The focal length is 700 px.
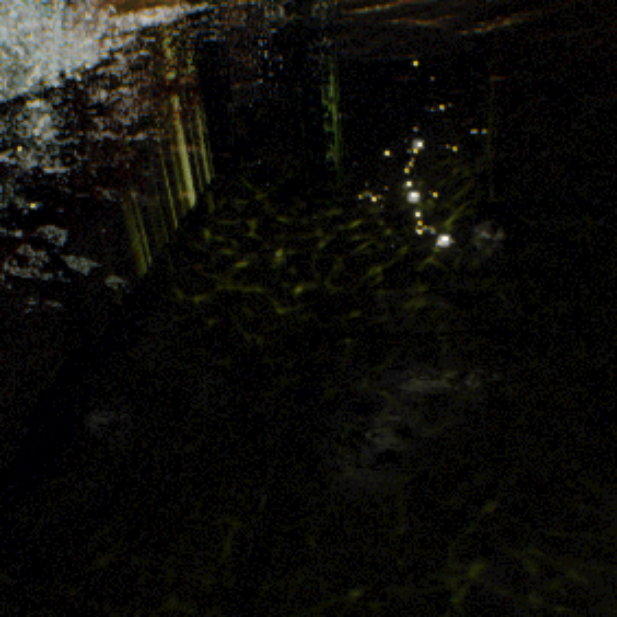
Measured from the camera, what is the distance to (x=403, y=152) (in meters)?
16.0

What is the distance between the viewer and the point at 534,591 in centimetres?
590

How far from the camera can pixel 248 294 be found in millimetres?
10726

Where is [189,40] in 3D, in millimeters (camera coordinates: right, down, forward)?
(-1987, -4123, 12540)

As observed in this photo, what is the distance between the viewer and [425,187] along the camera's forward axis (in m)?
13.5

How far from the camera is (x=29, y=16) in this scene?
25.1 feet

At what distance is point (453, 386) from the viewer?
8.85 m

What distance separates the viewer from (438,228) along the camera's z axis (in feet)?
38.1

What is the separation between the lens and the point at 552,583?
6008 mm

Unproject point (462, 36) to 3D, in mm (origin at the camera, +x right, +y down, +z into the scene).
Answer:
(3774, -6418, 19799)

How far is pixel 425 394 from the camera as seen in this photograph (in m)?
8.77

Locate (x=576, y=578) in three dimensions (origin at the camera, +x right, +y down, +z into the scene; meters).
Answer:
(2.40, 2.45, 6.04)
